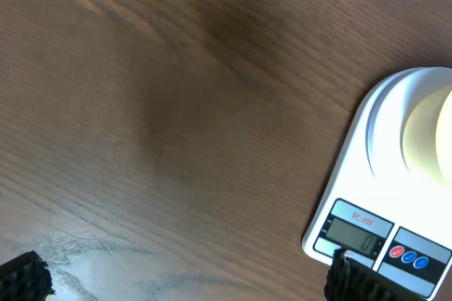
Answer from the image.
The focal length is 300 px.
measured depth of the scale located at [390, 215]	28.9 centimeters
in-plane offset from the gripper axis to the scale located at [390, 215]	19.2 centimeters right, 9.6 centimeters down
